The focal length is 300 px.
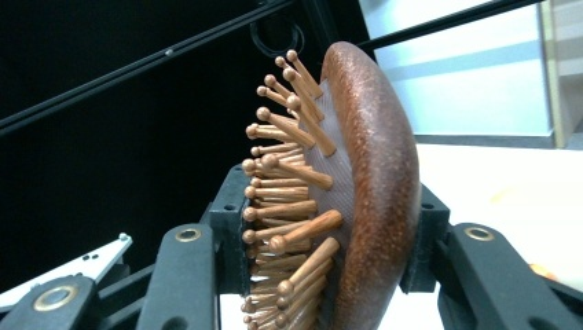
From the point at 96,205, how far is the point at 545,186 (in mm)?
1287

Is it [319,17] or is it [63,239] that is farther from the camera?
[319,17]

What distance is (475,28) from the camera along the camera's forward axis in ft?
3.942

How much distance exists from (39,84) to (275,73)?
2.962ft

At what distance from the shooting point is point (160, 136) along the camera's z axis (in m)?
1.196

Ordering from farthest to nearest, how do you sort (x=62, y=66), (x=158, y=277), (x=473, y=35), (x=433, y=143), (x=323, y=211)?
(x=433, y=143) → (x=473, y=35) → (x=62, y=66) → (x=323, y=211) → (x=158, y=277)

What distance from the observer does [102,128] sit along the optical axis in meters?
1.082

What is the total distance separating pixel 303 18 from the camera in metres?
1.419

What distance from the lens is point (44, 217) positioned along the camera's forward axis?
1039 mm

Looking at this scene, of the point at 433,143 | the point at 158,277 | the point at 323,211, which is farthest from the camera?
the point at 433,143

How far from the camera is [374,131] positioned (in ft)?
0.220

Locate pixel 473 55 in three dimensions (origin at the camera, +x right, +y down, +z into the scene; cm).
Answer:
(77.7, -46.3, 125.9)

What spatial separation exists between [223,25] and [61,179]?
0.844 m

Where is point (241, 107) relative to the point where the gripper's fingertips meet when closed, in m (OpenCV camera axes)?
(-0.235, -0.266, 1.258)

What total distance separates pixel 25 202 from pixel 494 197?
1.318 meters

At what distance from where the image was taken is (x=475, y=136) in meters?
1.460

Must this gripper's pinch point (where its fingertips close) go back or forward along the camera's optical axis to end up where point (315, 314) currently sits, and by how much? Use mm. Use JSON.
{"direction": "back", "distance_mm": 26}

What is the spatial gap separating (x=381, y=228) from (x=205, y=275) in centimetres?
3.9

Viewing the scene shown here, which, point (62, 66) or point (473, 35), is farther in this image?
point (473, 35)

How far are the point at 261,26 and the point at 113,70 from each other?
65.9 centimetres

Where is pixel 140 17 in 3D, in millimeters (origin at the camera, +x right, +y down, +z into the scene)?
(-556, -548, 1102)

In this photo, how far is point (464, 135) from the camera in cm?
149.4

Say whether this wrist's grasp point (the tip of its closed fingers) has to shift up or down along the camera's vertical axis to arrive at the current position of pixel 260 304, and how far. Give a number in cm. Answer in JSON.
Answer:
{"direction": "down", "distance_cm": 3.6}

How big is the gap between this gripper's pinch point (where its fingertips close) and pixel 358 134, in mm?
45

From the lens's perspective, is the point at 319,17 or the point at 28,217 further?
the point at 319,17

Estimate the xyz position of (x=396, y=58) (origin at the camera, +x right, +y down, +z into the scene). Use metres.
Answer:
(0.542, -0.543, 1.523)

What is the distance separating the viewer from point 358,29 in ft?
4.355
